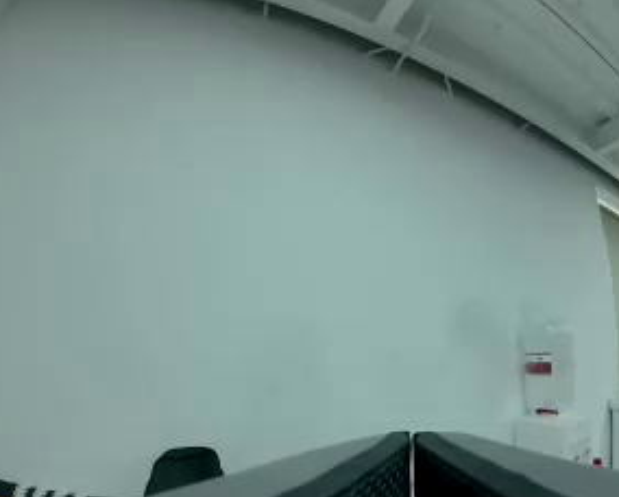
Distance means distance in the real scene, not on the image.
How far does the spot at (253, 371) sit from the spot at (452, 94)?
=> about 178.6 centimeters
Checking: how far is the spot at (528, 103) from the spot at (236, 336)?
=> about 203.8 centimeters
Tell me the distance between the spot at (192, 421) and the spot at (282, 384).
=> about 30.8 centimeters
